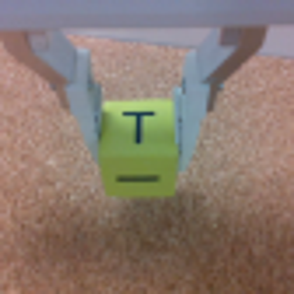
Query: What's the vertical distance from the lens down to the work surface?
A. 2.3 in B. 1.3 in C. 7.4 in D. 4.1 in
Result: C
